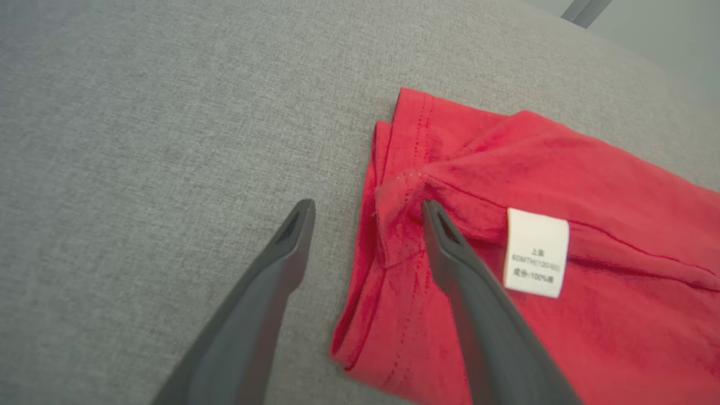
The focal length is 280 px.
[INFO] the label at pixel (536, 253) camera depth (centimetres): 10
[INFO] the surface at (635, 102)/the surface at (446, 68) farther from lens: surface at (635, 102)
[INFO] camera-nearest of the surface at (467, 309) and the surface at (535, 196): surface at (467, 309)
